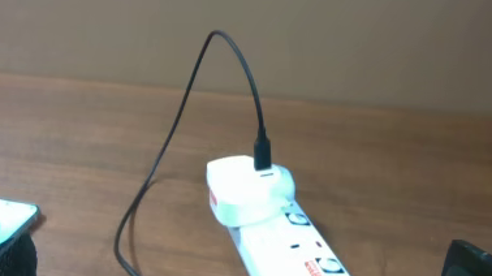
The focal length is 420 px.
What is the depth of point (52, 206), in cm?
40.1
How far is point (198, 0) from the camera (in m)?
0.612
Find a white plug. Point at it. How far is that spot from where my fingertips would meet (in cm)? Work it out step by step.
Where the fingertips would meet: pixel (238, 259), depth: about 9.5 cm
White plug: pixel (250, 194), depth: about 33.8 cm
Forward = object depth - fingertip depth = 33.8 - 9.5 = 24.3 cm
Right of the fingertips: about 0.9 cm
Down from the fingertips: about 3.7 cm
Total distance = sqrt(forward^2 + right^2 + down^2) = sqrt(24.3^2 + 0.9^2 + 3.7^2) = 24.6 cm
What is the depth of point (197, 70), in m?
0.661
